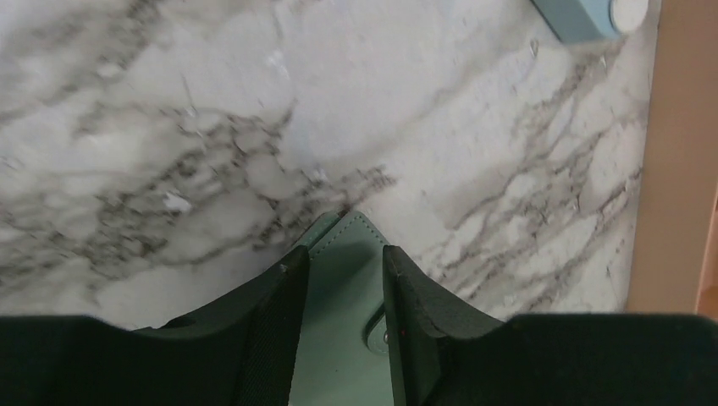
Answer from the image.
Going by depth from the camera, is pixel <77, 183> the nearer one relative to the card holder at <339, 338>?

yep

Going by depth from the camera, is pixel <221, 303> the nearer one relative to pixel <60, 201>?

yep

Going by depth from the camera, is pixel <51, 136> the nearer one relative to pixel <420, 321>?

nope

Depth of pixel <34, 228> from the viewer?

From the viewpoint of this photo, pixel <34, 228> is 4.6 inches away.

Is distance camera to pixel <56, 114> smaller than 6 inches?

yep

